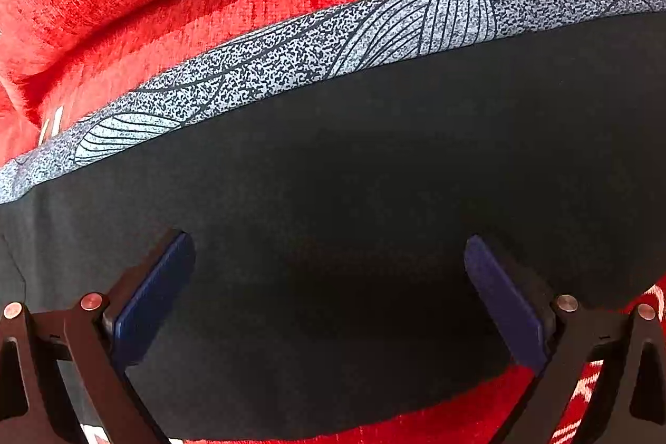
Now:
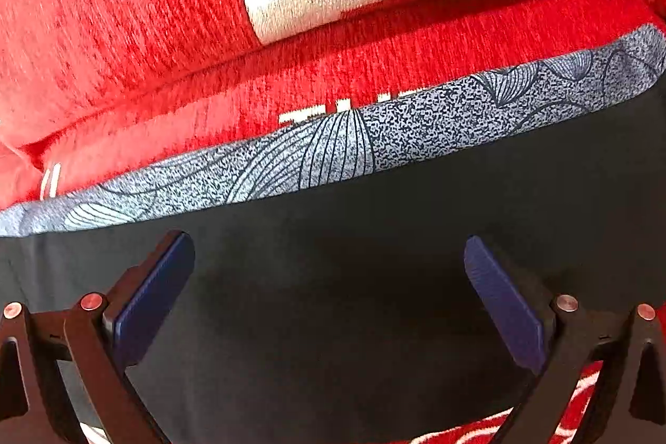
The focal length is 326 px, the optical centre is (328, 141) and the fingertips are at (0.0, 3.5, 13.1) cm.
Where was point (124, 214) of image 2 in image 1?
[167, 118]
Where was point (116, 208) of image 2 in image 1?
[157, 111]
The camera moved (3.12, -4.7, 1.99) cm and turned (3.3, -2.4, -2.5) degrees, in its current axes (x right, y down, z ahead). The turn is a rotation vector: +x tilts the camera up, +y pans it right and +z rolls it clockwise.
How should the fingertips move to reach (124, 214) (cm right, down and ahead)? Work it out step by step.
Match in image 1: (167, 118)
Lens distortion: too large to triangulate
Depth ~ 16.0 cm
Right of the camera ~ -12.0 cm
Down from the camera ~ 4.3 cm
From the fingertips = (right, down, depth) - fingertips = (-12.0, 4.3, 16.0) - (0.0, 3.5, 13.1) = (-12.0, 0.8, 2.9) cm
Is that point where the fingertips would close? no
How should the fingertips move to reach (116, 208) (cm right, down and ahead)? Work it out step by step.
Match in image 1: (157, 111)
Lens distortion: too large to triangulate
Depth ~ 15.8 cm
Right of the camera ~ -12.4 cm
Down from the camera ~ 3.9 cm
From the fingertips = (right, down, depth) - fingertips = (-12.4, 3.9, 15.8) - (0.0, 3.5, 13.1) = (-12.4, 0.4, 2.7) cm
Is that point where the fingertips would close? no
